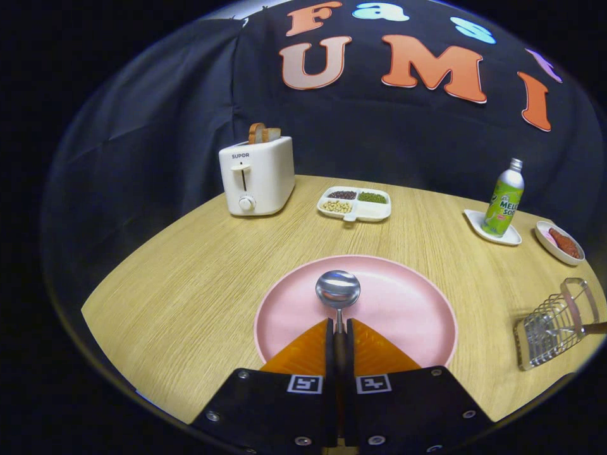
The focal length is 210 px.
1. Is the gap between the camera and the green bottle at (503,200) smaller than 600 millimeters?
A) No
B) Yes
B
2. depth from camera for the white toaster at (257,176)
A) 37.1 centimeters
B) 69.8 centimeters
A
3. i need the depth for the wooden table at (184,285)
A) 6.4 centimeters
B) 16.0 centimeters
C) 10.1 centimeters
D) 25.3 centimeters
D
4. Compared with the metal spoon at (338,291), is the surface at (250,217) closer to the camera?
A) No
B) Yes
A
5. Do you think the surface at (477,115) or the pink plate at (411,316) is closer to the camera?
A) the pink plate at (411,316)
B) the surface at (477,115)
A
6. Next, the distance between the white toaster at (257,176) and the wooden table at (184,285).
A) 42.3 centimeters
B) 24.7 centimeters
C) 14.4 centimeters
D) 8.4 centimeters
B
